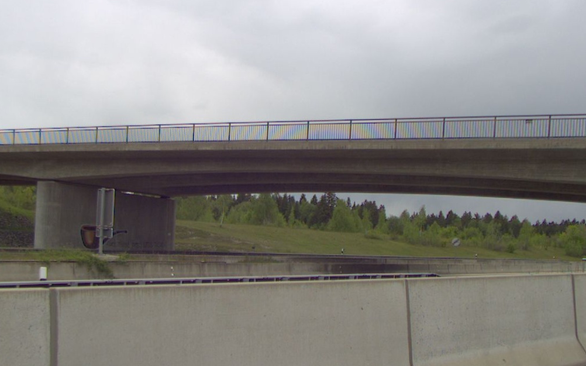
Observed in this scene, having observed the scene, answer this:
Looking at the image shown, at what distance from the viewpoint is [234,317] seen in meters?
4.32

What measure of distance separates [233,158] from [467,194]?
17664mm

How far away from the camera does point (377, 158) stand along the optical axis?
3496cm

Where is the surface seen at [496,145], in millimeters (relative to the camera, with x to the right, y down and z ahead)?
(10356, -1793, 31206)

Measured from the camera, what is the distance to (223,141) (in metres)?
38.8

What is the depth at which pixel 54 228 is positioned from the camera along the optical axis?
42.0 metres

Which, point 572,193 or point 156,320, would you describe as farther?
point 572,193

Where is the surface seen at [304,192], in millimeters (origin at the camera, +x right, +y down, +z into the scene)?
(890, 763, 47623)

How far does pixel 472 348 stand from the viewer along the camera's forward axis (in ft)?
20.7

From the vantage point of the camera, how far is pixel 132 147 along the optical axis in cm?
3780

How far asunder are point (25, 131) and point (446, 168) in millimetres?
29258

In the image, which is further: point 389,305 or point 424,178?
point 424,178

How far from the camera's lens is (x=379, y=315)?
5.40 metres

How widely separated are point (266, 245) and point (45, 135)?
33.6 meters

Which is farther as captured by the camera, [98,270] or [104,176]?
[104,176]

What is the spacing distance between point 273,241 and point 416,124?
4241 cm

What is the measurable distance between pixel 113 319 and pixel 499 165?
31.9 metres

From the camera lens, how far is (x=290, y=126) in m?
34.7

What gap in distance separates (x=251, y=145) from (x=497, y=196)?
19.3 metres

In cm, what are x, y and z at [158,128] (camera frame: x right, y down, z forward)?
(-880, -341, 3748)

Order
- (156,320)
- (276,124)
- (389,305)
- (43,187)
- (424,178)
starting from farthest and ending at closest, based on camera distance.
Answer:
(43,187) → (424,178) → (276,124) → (389,305) → (156,320)

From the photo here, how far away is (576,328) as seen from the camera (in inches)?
316

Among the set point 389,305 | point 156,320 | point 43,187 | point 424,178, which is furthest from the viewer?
point 43,187
